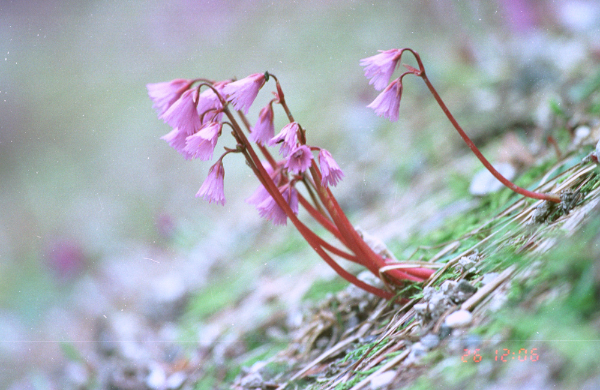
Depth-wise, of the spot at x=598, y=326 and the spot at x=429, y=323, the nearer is the spot at x=598, y=326.
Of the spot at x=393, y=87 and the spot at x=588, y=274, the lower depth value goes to the spot at x=588, y=274.
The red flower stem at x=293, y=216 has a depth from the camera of one hundred ninety-three millimetres.
